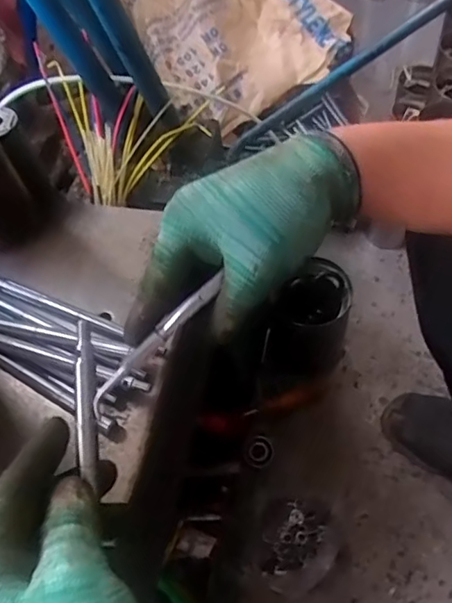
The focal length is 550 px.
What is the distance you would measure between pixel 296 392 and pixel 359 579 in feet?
0.879

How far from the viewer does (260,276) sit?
1.003 feet

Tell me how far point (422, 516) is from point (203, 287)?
0.599 m

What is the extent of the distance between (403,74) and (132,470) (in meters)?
0.972

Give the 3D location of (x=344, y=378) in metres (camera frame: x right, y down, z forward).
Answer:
(0.193, 0.124, 0.870)

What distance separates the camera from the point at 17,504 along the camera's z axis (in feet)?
0.877

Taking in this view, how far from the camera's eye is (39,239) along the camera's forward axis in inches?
19.93

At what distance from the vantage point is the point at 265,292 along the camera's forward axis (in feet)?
1.024

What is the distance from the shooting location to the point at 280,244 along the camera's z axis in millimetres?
302

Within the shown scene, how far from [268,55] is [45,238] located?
66.1 cm

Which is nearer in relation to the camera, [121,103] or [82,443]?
[82,443]

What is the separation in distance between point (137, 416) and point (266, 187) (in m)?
0.203

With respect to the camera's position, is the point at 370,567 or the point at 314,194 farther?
the point at 370,567

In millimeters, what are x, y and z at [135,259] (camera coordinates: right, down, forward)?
(-77, -36, 480)

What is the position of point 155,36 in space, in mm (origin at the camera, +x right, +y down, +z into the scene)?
(-121, -466, 983)

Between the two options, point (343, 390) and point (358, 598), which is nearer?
point (358, 598)

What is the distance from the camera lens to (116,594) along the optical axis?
0.786 feet

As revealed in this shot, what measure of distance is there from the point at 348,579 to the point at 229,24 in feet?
3.003

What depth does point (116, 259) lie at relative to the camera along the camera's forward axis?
0.487 meters

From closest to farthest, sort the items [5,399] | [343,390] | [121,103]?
1. [5,399]
2. [121,103]
3. [343,390]

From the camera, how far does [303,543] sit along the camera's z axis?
2.339 ft

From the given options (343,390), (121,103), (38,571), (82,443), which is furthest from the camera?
(343,390)

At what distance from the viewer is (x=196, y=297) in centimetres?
32.2
